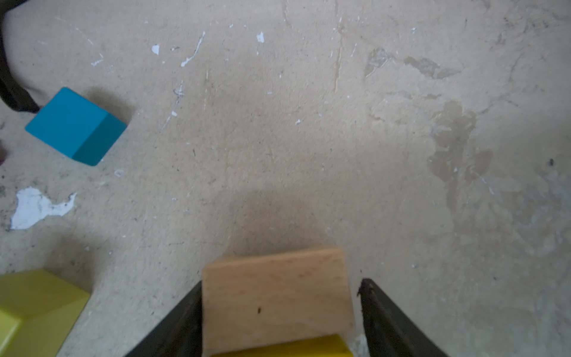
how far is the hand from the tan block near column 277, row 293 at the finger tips 1.8 centimeters.
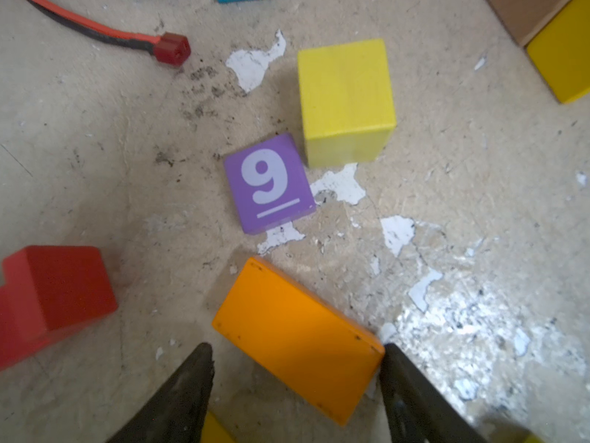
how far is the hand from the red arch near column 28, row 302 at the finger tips 9.3 centimeters.
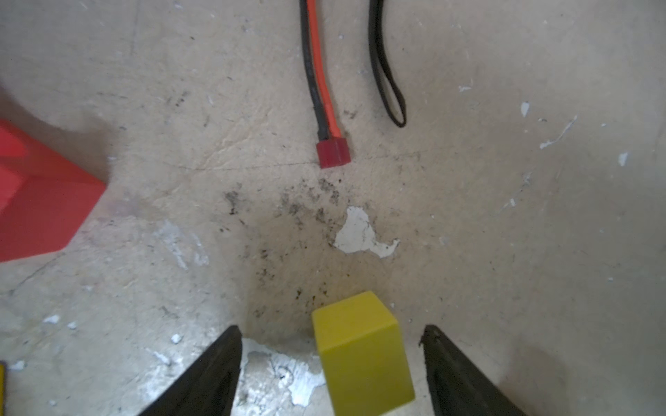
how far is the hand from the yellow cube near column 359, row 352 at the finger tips 1.5 centimeters.
